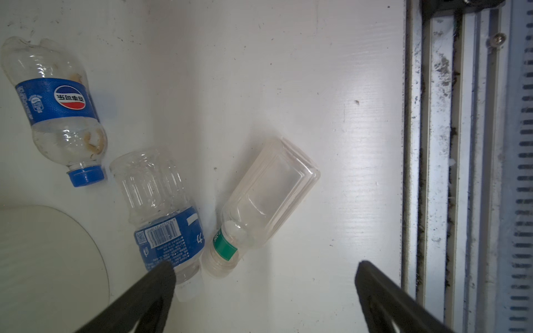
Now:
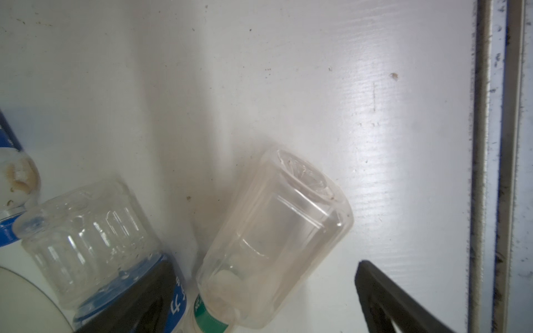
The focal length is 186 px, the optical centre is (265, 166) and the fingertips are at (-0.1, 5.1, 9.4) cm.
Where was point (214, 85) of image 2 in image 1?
[243, 94]
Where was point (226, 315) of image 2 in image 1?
[237, 241]
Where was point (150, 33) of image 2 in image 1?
[206, 57]
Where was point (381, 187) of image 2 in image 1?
[346, 171]
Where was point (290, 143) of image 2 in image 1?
[289, 136]
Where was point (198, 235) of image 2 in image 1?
[218, 196]
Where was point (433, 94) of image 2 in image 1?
[380, 115]
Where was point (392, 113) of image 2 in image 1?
[354, 125]
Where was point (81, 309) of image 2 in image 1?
[142, 225]
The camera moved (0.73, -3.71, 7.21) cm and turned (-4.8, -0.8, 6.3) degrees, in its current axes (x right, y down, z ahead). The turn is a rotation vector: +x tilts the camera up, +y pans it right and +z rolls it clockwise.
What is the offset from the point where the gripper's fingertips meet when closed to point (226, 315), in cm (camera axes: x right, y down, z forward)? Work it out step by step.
Same point in image 1: (237, 241)
Lens distortion: small
Without the rotation = (237, 241) rotated by (4.8, 0.8, -6.3) degrees = (248, 226)
Disparity in y = 226 - 315 = -89 px
Pixels from centre = 226 - 166 = 60 px
Depth = (focal length × move down - pixels from centre × move ahead) / disparity = (186 × (-3.71) - 60 × 7.21) / (-89) = (-690.06 - 432.6) / (-89) = -1122.66 / (-89) = 12.6 cm
Right of the camera ≈ -2.7 cm
Down from the camera ≈ 9.5 cm
Offset = (right, down, depth) - fingertips = (-2.7, 9.5, 12.6) - (-0.1, 5.1, 9.4) = (-2.6, 4.4, 3.2) cm
Would the fingertips close on that exact spot? no
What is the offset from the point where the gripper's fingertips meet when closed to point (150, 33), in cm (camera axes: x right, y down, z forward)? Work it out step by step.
Same point in image 1: (206, 57)
Lens distortion: small
Without the rotation = (206, 57) rotated by (4.8, 0.8, -6.3) degrees = (193, 43)
Disparity in x = 193 - 150 = 43 px
Pixels from centre = 193 - 265 = -72 px
Depth = (focal length × move right - pixels from centre × move ahead) / disparity = (186 × 0.73 - (-72) × 7.21) / 43 = (135.78 - (-519.12)) / 43 = 654.9 / 43 = 15.2 cm
Right of the camera ≈ -9.4 cm
Down from the camera ≈ -10.1 cm
Offset = (right, down, depth) - fingertips = (-9.4, -10.1, 15.2) - (-0.1, 5.1, 9.4) = (-9.3, -15.2, 5.8) cm
Would the fingertips close on that exact spot? no
